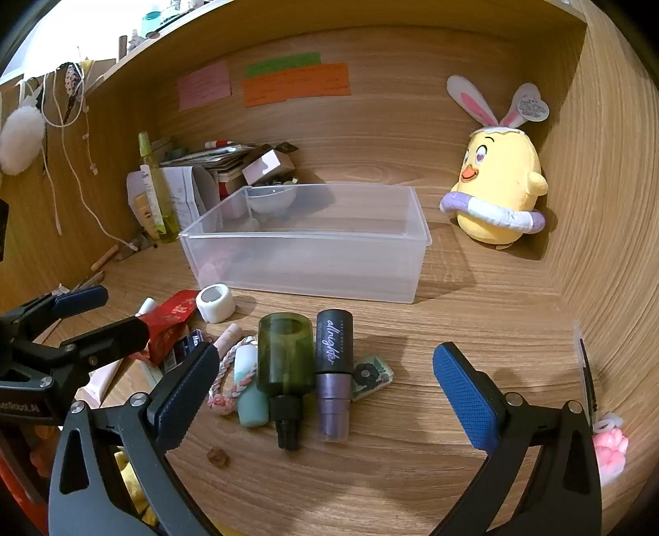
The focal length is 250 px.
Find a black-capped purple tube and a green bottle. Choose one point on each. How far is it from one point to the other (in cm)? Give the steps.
Black-capped purple tube: pixel (333, 324), depth: about 16.7 cm
Green bottle: pixel (284, 371), depth: about 15.4 cm
Offset across the image: about 4.2 cm
Depth offset = 16.7 - 15.4 = 1.3 cm
Straight-line distance = sqrt(offset across the image^2 + depth offset^2) = sqrt(4.2^2 + 1.3^2) = 4.4 cm
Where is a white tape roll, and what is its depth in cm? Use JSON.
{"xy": [216, 304], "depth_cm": 23.5}
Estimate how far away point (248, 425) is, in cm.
14.9
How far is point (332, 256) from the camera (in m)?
0.230
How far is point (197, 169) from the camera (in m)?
0.352
